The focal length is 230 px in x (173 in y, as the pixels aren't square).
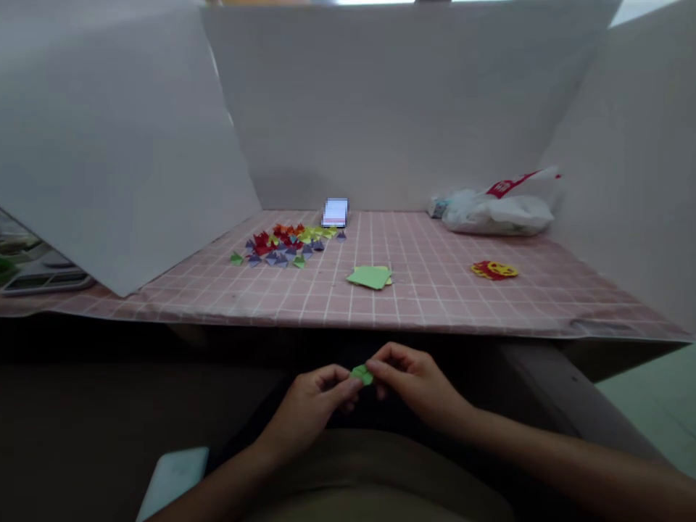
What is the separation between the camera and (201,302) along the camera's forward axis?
0.407 metres

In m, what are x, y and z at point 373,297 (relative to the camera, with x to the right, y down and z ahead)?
(0.047, 0.088, 0.411)

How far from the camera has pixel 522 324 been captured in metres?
0.351

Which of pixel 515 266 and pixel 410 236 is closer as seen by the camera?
pixel 515 266

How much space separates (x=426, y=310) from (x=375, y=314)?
0.292ft

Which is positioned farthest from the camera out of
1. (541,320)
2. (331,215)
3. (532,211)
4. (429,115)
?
(429,115)

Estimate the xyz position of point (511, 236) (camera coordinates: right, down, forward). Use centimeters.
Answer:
(47.1, -9.4, 64.5)

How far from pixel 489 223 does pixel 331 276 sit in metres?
0.476

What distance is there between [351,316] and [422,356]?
14.0 cm

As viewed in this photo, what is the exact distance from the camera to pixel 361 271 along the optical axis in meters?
0.484

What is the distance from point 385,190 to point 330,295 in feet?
2.123

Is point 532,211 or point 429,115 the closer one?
point 532,211

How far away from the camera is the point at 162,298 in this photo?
419 mm

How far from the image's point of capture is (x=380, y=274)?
470mm

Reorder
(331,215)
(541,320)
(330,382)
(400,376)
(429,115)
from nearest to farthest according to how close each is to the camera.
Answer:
(400,376) → (330,382) → (541,320) → (331,215) → (429,115)

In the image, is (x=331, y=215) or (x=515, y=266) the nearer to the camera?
(x=515, y=266)

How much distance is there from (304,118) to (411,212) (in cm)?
60.8

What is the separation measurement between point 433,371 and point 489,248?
47.7 centimetres

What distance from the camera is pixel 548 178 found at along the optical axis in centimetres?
57.6

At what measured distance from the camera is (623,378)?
0.399 m

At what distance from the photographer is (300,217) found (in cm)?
80.0

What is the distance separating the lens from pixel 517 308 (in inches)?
15.13

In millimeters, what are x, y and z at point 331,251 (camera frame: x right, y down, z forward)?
(-41, -33, 575)
